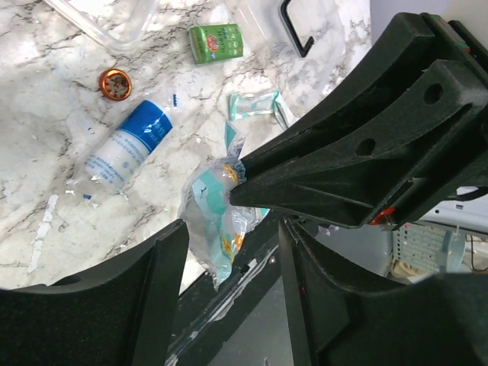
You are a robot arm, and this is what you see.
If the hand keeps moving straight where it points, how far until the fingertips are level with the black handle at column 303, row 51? roughly 31.9 centimetres
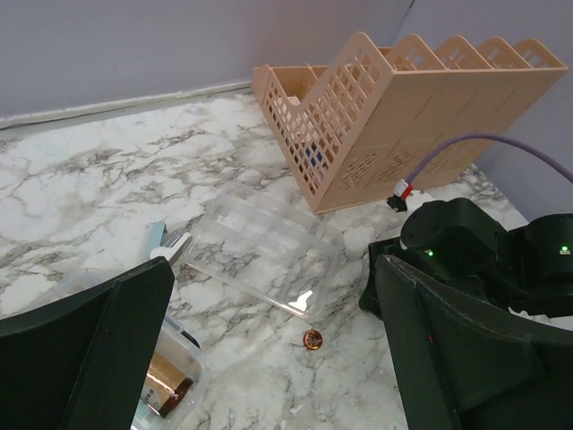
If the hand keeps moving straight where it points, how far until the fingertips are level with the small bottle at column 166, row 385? roughly 1.9 centimetres
